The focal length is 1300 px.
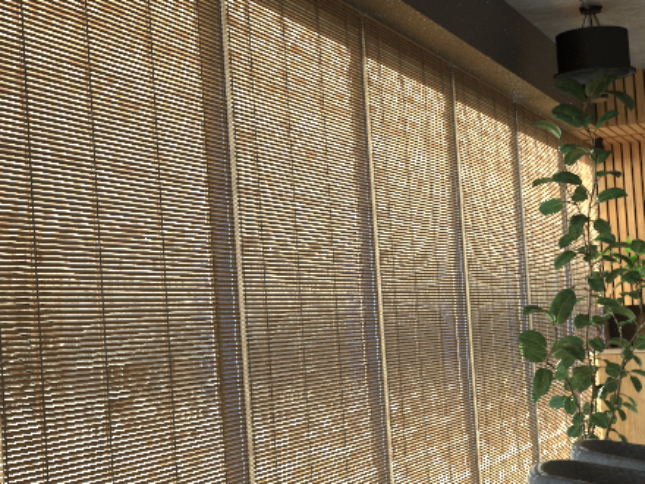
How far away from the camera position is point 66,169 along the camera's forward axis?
3.76 metres

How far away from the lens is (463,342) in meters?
7.27

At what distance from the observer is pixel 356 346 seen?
5.74m

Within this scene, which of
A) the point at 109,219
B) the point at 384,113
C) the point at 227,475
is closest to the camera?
the point at 109,219

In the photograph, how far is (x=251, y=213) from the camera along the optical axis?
487cm

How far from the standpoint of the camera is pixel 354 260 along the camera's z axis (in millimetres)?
5818

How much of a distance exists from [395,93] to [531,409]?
3093 millimetres

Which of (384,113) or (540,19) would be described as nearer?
(384,113)

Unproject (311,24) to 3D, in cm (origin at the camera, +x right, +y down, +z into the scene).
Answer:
(-4, -93, 558)

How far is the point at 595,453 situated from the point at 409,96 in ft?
6.72

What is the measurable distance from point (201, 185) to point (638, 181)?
7507 mm

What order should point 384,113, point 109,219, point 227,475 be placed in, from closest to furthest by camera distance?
point 109,219
point 227,475
point 384,113

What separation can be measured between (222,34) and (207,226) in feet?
2.39

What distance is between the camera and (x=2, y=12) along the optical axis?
3544 millimetres

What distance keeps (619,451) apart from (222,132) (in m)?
3.14

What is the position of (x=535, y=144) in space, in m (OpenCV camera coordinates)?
(1.54, -0.70, 9.35)

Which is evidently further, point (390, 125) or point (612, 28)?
point (612, 28)

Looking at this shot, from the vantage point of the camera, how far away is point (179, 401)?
4.24 m

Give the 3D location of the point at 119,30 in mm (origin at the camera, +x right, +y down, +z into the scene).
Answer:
(-630, -658, 4103)

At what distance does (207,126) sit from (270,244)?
0.61 meters

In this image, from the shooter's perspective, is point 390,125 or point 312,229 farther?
point 390,125

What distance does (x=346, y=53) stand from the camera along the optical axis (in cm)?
593

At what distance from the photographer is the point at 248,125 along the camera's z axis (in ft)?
16.1
